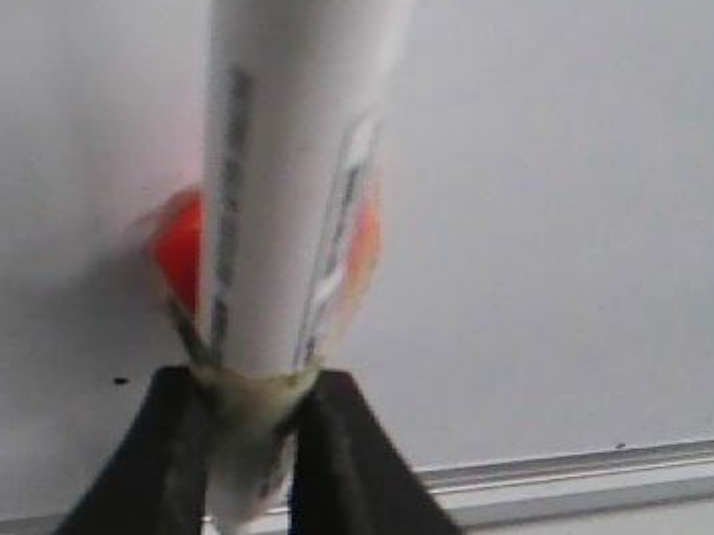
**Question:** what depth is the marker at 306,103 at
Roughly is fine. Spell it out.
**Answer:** Eight centimetres.

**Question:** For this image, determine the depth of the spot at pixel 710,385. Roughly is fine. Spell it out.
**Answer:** Twenty-two centimetres.

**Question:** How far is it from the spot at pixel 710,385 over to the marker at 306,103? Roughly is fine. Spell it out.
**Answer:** Sixteen centimetres.

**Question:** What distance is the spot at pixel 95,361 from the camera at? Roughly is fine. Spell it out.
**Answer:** Fifteen centimetres.

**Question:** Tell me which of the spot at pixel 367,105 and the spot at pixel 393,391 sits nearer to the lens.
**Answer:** The spot at pixel 367,105.

